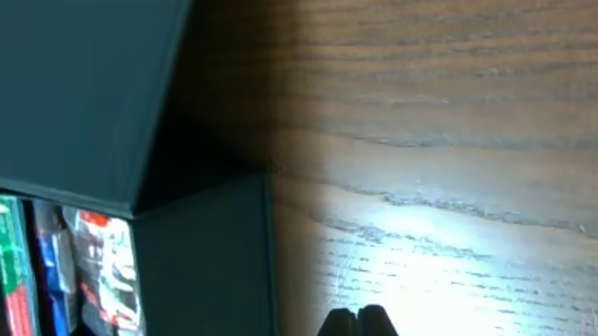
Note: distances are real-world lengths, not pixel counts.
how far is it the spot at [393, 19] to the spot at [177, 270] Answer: around 0.134 meters
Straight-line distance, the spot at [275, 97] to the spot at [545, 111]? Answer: around 0.121 meters
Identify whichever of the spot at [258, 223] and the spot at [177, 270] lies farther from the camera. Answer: the spot at [258, 223]
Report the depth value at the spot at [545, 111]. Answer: around 0.172 meters
